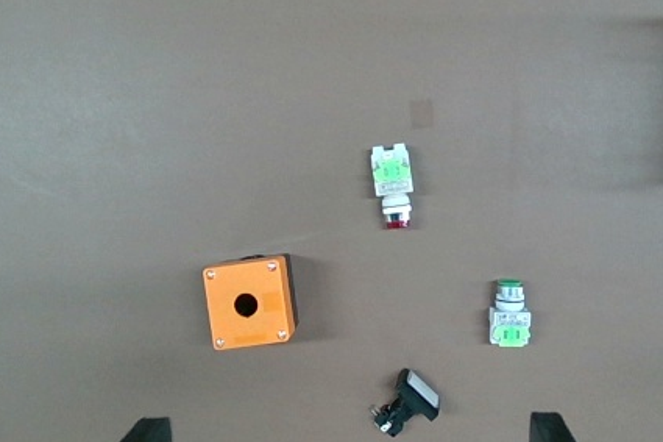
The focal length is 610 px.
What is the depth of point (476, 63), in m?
0.616
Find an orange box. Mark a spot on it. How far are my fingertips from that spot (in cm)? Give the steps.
Where the fingertips would meet: pixel (355, 429), depth ≈ 16.4 cm
Orange box: pixel (248, 291), depth ≈ 55.6 cm
Forward = object depth - fingertip depth = 55.6 - 16.4 = 39.2 cm
Right of the fingertips ≈ -12.3 cm
Down from the fingertips ≈ 2.1 cm
Total distance = sqrt(forward^2 + right^2 + down^2) = sqrt(39.2^2 + (-12.3)^2 + 2.1^2) = 41.1 cm
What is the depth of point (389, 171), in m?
0.598
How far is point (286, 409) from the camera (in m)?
0.621
